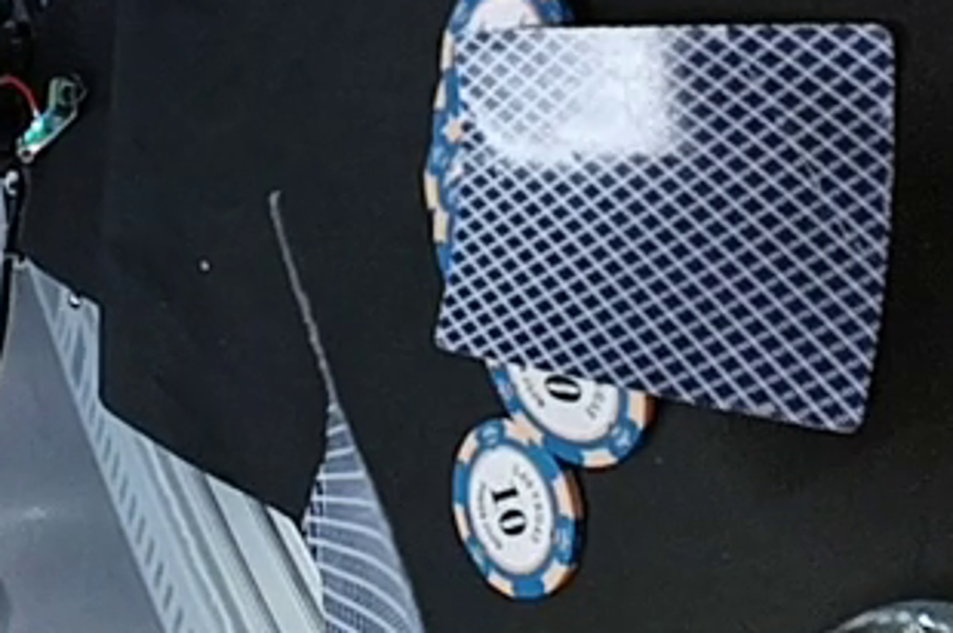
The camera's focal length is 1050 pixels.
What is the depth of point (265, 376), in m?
0.297
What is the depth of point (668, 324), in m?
0.169
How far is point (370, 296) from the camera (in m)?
0.258
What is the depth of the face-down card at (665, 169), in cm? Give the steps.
True size ≈ 6.1 cm
Edge pixels: (665, 26), (665, 397)
Apparent size = 397 - 26 = 371 px
Distance = focal length * true size / apparent size = 1050 * 6.1 / 371 = 17.3 cm
